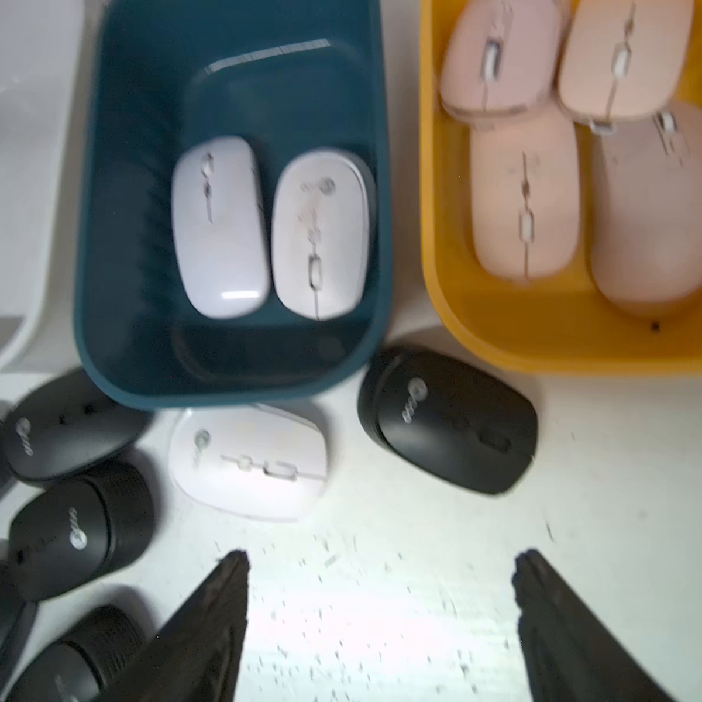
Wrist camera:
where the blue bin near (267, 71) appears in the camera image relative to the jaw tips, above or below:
above
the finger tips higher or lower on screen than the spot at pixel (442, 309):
lower
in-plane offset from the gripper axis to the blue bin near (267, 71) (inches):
left by 3.3, up by 5.0
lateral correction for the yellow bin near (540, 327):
right
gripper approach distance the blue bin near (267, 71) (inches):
10.4
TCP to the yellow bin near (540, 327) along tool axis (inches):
5.6
